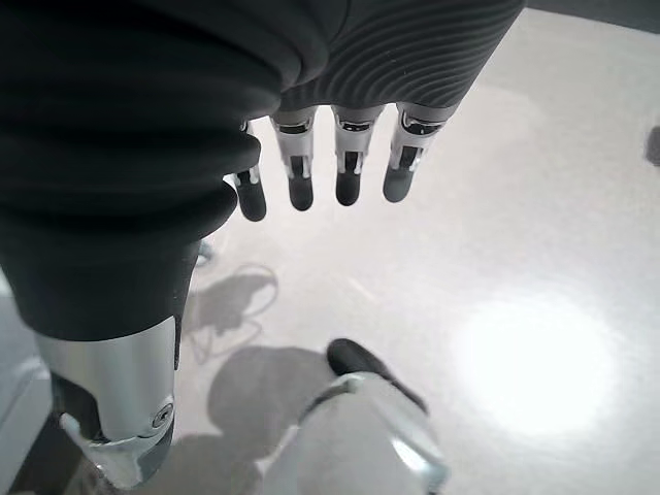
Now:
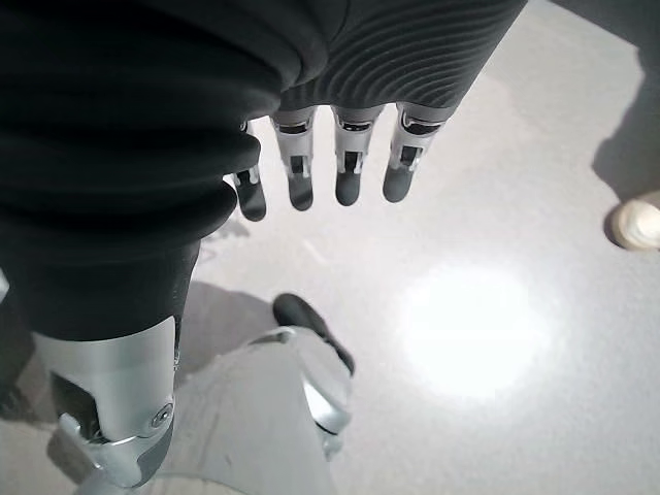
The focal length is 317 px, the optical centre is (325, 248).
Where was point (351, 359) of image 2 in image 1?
[422, 402]
